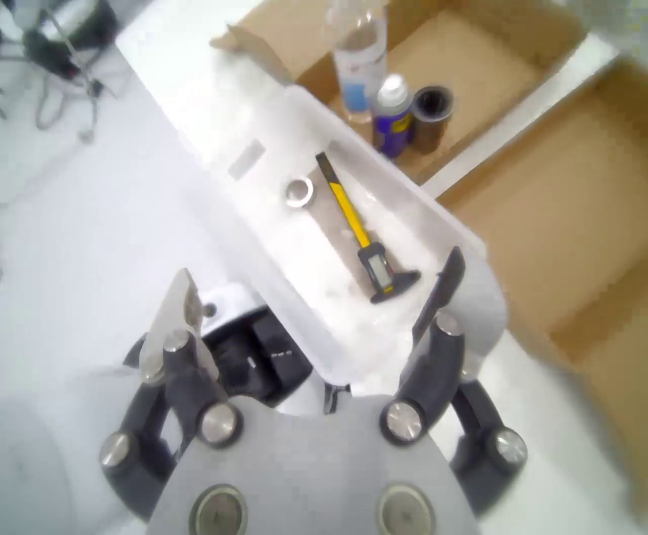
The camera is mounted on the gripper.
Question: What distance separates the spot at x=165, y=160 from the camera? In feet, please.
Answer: 4.5

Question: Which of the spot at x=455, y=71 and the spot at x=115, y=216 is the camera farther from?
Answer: spot at x=115, y=216

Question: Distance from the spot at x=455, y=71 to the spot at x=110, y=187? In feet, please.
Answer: 6.1

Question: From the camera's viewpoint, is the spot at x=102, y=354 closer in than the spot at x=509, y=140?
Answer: No.

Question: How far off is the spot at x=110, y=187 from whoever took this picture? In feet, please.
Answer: 4.7

